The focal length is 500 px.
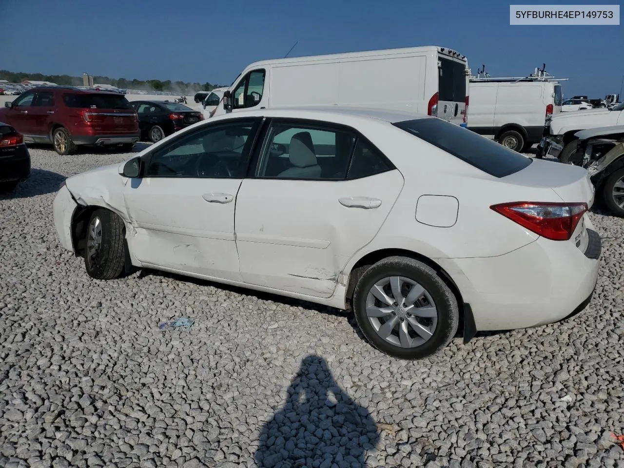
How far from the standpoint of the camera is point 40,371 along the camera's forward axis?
3285mm

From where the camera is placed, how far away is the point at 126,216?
4.42 m

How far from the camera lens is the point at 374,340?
11.3 ft

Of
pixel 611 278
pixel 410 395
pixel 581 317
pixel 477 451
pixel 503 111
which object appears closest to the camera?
pixel 477 451

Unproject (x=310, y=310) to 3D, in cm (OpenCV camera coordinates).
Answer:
(-1, 65, 424)

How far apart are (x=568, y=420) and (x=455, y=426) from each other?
63 cm

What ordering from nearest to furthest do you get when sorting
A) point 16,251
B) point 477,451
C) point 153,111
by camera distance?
point 477,451
point 16,251
point 153,111

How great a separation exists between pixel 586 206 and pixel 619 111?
909 centimetres

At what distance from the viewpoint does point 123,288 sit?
468cm

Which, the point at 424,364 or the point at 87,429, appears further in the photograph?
the point at 424,364

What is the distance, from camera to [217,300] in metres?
4.44

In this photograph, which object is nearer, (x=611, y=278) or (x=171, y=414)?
(x=171, y=414)

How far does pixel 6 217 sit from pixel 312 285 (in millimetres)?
5771

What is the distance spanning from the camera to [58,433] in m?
2.70

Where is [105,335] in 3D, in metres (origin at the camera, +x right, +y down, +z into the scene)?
(-1.56, 0.76, 3.80)

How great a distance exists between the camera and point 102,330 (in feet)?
12.7

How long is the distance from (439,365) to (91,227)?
11.1 feet

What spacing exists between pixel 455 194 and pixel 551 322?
987 millimetres

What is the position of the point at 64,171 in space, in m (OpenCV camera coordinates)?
(-5.49, -1.39, 11.17)

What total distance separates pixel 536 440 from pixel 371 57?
8.64m

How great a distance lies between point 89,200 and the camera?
4617 mm

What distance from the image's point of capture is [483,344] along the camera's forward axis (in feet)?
11.9

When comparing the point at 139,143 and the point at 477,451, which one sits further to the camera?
the point at 139,143
